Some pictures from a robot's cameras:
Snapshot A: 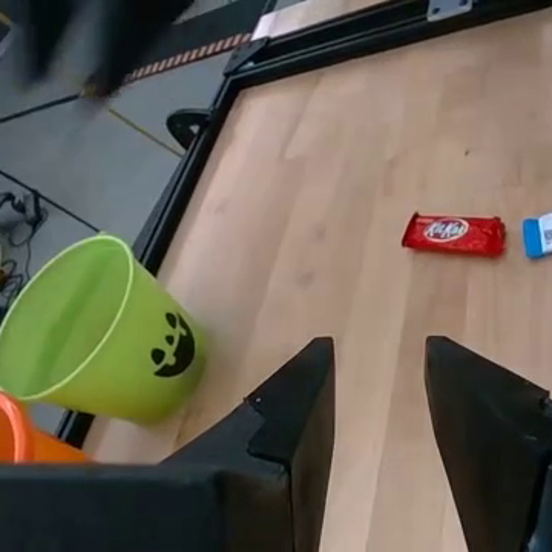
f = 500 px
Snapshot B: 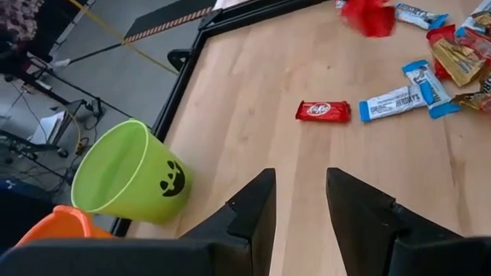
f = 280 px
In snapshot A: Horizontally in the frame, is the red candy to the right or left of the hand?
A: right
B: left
A: right
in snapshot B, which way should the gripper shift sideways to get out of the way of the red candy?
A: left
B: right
A: left
